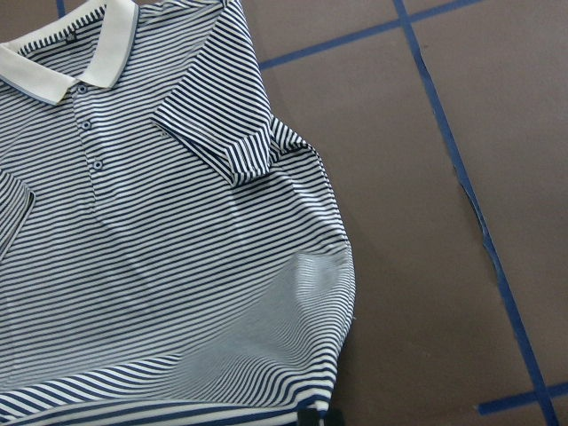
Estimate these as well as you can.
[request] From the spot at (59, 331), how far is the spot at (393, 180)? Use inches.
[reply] 14.9in
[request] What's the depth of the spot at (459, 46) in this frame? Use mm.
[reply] The depth is 445mm.
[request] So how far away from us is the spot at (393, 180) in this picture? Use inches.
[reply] I'd say 16.8in.
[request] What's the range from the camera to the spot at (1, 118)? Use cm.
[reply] 49.9cm, roughly.
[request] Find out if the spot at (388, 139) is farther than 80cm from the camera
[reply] nope
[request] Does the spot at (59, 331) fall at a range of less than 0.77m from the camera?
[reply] yep
